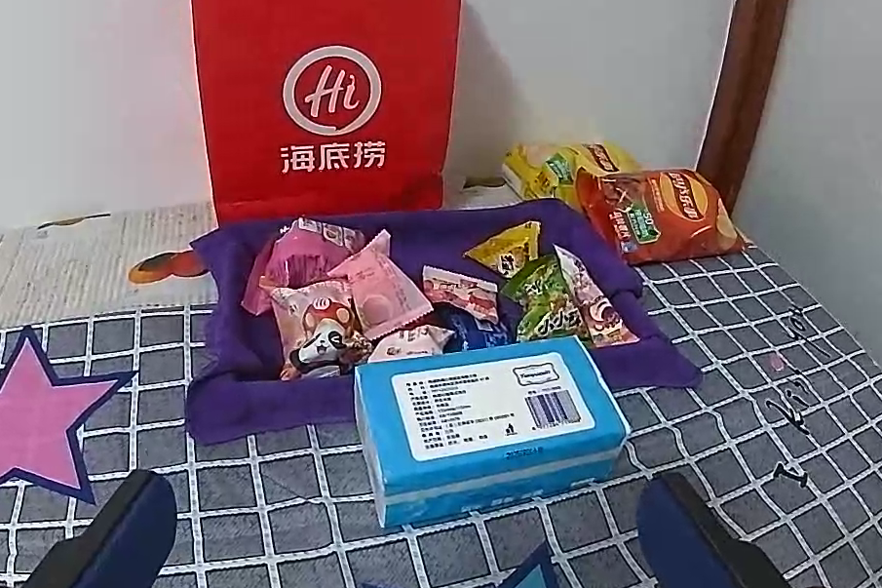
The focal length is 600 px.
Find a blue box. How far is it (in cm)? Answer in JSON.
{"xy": [490, 427], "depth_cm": 34.1}
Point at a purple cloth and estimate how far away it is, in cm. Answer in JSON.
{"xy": [241, 397], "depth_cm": 38.2}
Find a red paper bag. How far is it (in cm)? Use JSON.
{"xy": [322, 49], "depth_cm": 45.8}
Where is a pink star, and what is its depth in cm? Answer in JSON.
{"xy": [19, 427], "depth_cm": 37.5}
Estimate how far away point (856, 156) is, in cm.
57.7
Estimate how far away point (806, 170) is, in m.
0.664
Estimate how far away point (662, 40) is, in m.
0.674
